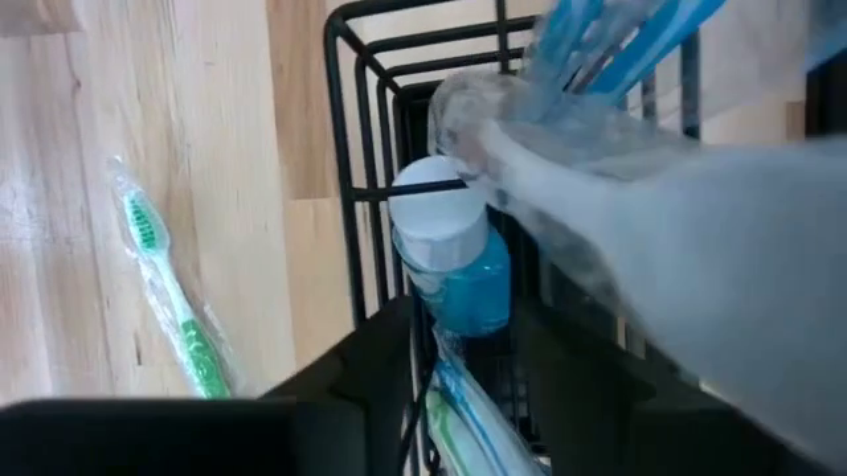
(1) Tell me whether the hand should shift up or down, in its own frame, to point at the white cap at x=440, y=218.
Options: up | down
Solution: up
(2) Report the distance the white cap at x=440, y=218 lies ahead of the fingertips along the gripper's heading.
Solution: 0.9 centimeters
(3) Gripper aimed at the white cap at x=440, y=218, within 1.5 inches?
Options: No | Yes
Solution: Yes
